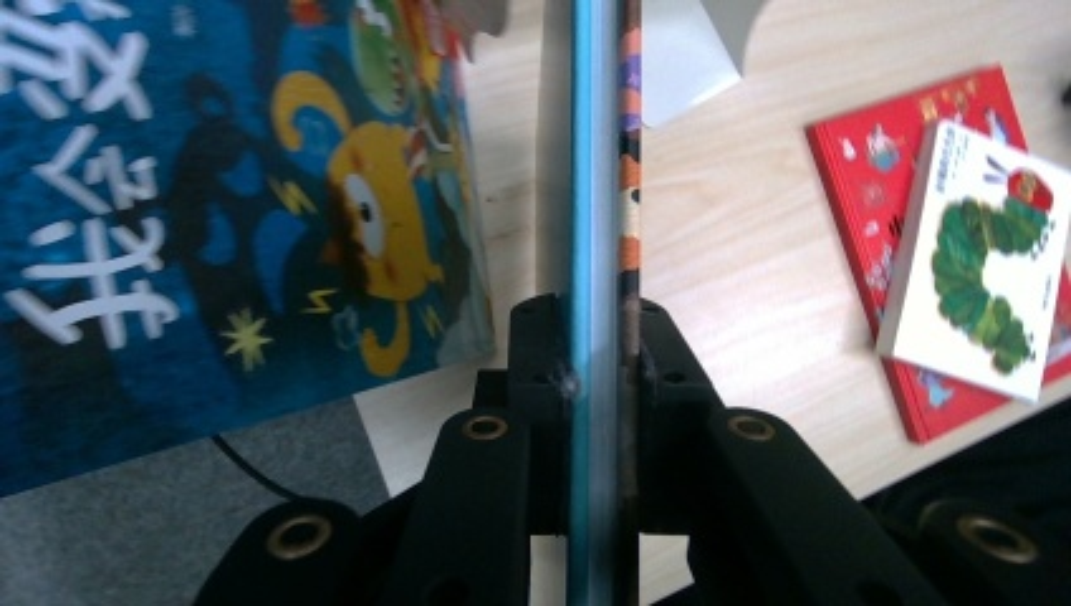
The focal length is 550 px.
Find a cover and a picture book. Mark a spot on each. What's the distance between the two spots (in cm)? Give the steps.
Cover: pixel (865, 142), depth ≈ 39.4 cm
Picture book: pixel (978, 256), depth ≈ 39.3 cm
Gap across the image ≈ 11.6 cm
Depth gap = 39.4 - 39.3 = 0.1 cm
Distance = √(gap across the image² + depth gap²) = √(11.6² + 0.1²) = 11.6 cm
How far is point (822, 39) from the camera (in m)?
0.40
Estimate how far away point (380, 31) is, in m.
0.26
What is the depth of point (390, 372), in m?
0.23
